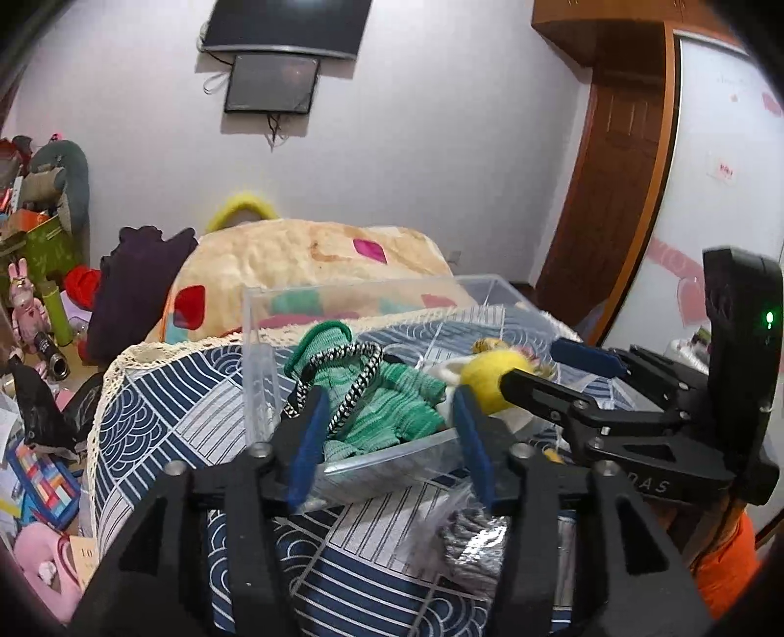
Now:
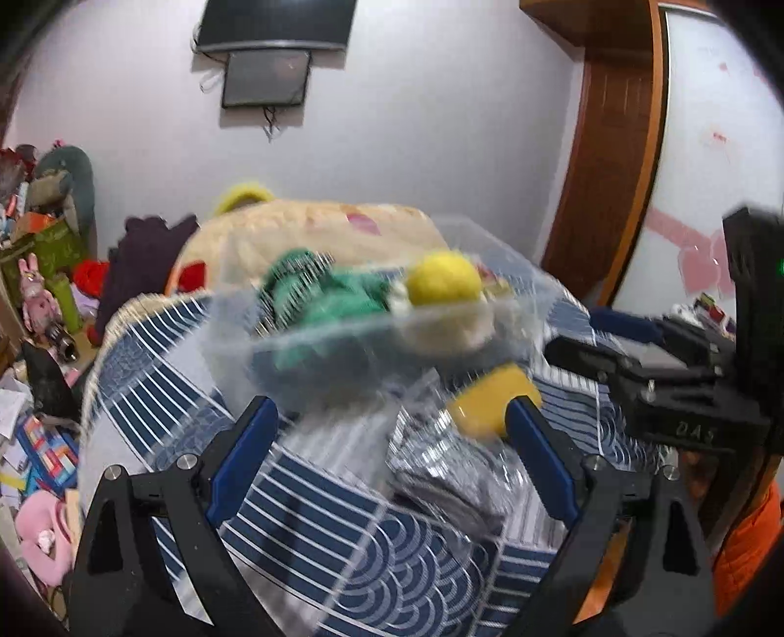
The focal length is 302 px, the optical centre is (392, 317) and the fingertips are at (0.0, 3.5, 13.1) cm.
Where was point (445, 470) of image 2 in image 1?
[496, 564]
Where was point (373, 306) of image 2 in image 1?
[436, 420]
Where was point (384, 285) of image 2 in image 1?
[441, 389]
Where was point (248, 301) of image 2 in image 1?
[266, 361]
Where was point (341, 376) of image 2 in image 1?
[388, 474]
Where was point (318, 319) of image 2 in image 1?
[370, 428]
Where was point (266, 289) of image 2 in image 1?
[301, 378]
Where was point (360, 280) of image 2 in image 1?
[414, 381]
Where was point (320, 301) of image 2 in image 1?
[369, 402]
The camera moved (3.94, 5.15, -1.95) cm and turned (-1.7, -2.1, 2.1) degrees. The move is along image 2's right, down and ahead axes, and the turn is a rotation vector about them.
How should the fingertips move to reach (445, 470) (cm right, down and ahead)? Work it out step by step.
Match in image 1: (496, 564)
Lens distortion: too large to triangulate
Estimated depth: about 13.7 cm
Right of the camera: about 2.7 cm
Down from the camera: about 7.8 cm
Offset = (right, down, depth) - fingertips = (2.7, 7.8, 13.7) - (0.0, 3.5, 13.1) = (2.7, 4.3, 0.6) cm
Is that point where the fingertips would close? no
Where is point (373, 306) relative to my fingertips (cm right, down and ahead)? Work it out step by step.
Match in image 1: (436, 420)
Lens distortion: small
Corrected for the turn = (436, 420) rotated by (1.7, 2.1, -2.1) degrees = (450, 409)
Parallax in y = 409 - 306 = 103 px
Pixels from centre = 409 - 317 = 92 px
Depth = (focal length * move down - pixels from centre * move ahead) / parallax = (302 * 5.15 - 92 * (-1.95)) / 103 = (1555.3 - (-179.4)) / 103 = 1734.7 / 103 = 16.8 cm
Right of the camera = (x - centre x) * depth / focal length = (373 - 392) * 16.8 / 302 = -1.1 cm
Down from the camera = (y - centre y) * depth / focal length = (306 - 317) * 16.8 / 302 = -0.6 cm
Offset = (right, down, depth) - fingertips = (-1.1, -0.6, 16.8) - (0.0, 3.5, 13.1) = (-1.1, -4.1, 3.7) cm
Is that point where the fingertips would close? no
